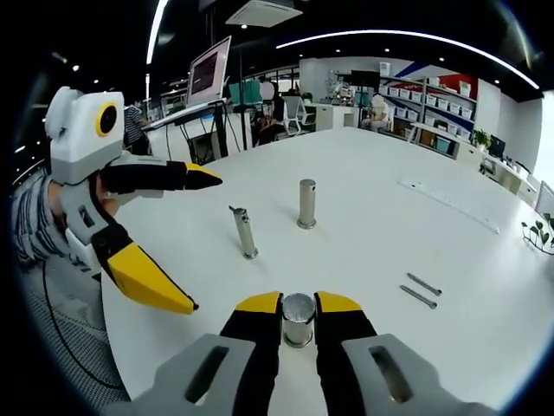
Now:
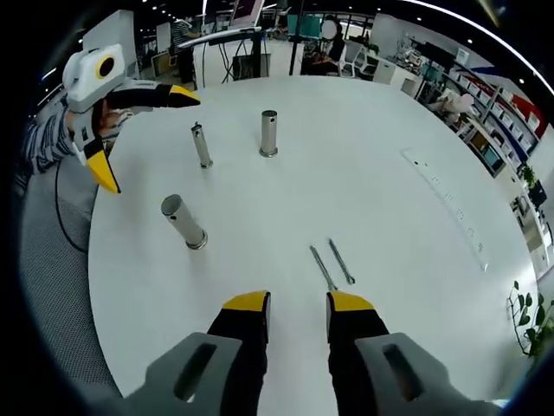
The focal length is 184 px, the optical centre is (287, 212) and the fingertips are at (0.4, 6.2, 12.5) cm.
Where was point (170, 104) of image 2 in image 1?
[187, 185]
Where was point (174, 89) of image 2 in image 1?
[189, 166]
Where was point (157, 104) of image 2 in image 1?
[170, 186]
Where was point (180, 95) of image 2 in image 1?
[199, 173]
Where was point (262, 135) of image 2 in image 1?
[301, 206]
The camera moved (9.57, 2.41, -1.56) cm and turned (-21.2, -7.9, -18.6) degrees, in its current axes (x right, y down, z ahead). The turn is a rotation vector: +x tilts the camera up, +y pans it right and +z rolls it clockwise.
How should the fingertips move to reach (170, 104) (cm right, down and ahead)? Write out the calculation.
Same point in image 1: (187, 185)
Lens distortion: too large to triangulate
Estimated depth: about 17.2 cm
Right of the camera: about -15.2 cm
Down from the camera: about -14.0 cm
Offset = (right, down, depth) - fingertips = (-15.2, -14.0, 17.2) - (0.4, 6.2, 12.5) = (-15.6, -20.2, 4.7) cm
Would closing now pinch that exact spot? no
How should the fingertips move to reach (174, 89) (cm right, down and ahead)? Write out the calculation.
Same point in image 1: (189, 166)
Lens distortion: too large to triangulate
Estimated depth: about 16.3 cm
Right of the camera: about -14.6 cm
Down from the camera: about -15.8 cm
Offset = (right, down, depth) - fingertips = (-14.6, -15.8, 16.3) - (0.4, 6.2, 12.5) = (-15.0, -22.0, 3.8) cm
Would closing now pinch that exact spot? no
